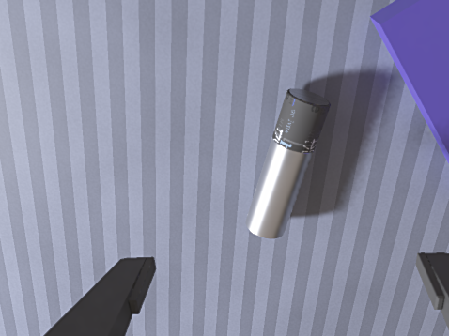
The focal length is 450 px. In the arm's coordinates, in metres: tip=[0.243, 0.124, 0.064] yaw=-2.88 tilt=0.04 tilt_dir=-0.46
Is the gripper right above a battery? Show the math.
Battery: pixel (286, 161)
Spot straight below the gripper: (287, 200)
Error right in the picture: about 0.001 m
Error up in the picture: about 0.014 m
Picture right, in the arm's axes = (cos(yaw), sin(yaw)) = (cos(-2.88), sin(-2.88)) = (-0.966, -0.259)
Picture up, in the arm's axes = (-sin(yaw), cos(yaw)) = (0.259, -0.966)
Move = error right * picture right + error up * picture up = 0.001 * (-0.966, -0.259) + 0.014 * (0.259, -0.966) = (0.003, -0.014) m
New position = tip + move = (0.243, 0.124) + (0.003, -0.014) = (0.246, 0.110) m
Distance to move = sqrt(0.003^2 + (-0.014)^2) = 0.014 m
Lined up (within 0.02 m)? 0.014 < 0.02, so yes
